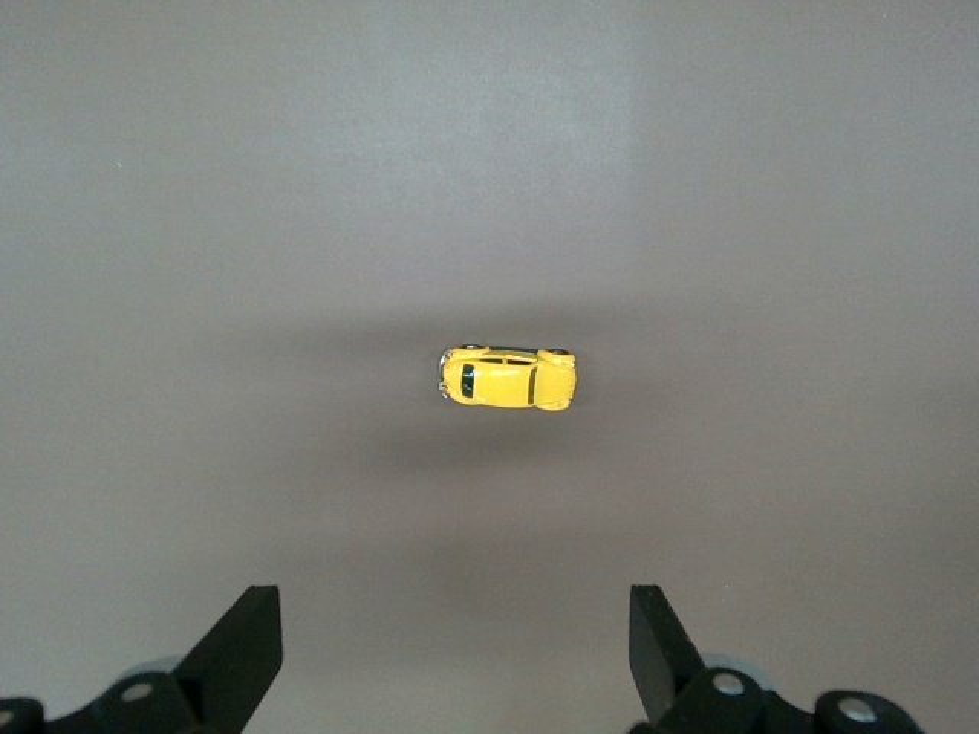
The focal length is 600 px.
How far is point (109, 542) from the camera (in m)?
0.513
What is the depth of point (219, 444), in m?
0.494
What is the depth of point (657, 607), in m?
0.133
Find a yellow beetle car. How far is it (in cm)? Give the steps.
Position in the image: (478, 375)
Edges: (439, 373), (576, 381)
Span in the image = √((576 − 439)² + (381 − 373)²) = 137 px
Actual span ≈ 10.8 cm
Distance = focal length × actual span / span in the image = 600 × 10.8 / 137 = 47.3 cm
